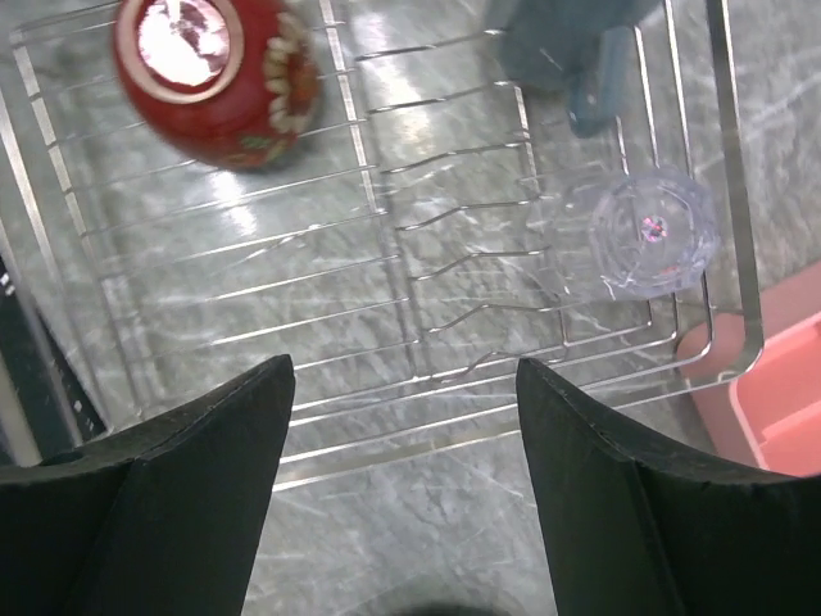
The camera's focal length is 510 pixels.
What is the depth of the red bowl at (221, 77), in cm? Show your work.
True size ≈ 10.2 cm
Edges: (122, 84), (317, 84)
Size in pixels = 317 - 122 = 195 px
Depth = focal length × true size / size in pixels = 510 × 10.2 / 195 = 26.7 cm
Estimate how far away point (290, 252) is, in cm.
36.2
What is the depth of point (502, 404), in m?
0.386
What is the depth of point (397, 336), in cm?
37.4
